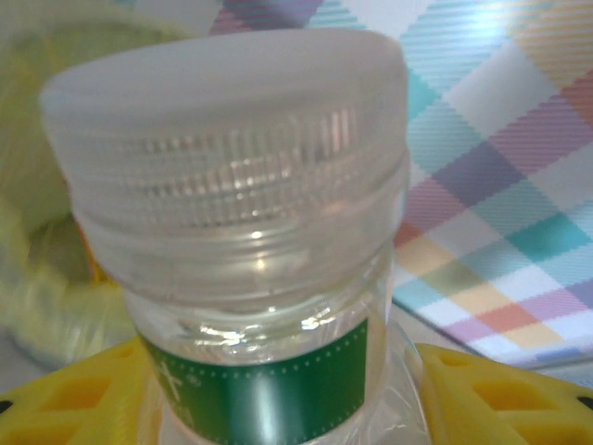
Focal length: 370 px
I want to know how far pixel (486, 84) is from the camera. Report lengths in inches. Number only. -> 16.3
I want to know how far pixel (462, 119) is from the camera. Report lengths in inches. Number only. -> 17.7
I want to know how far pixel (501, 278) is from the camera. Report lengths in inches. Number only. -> 25.6
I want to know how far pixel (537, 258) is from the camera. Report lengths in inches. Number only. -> 23.4
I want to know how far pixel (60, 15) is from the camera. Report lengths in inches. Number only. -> 9.1
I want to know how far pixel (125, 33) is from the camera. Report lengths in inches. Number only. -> 10.8
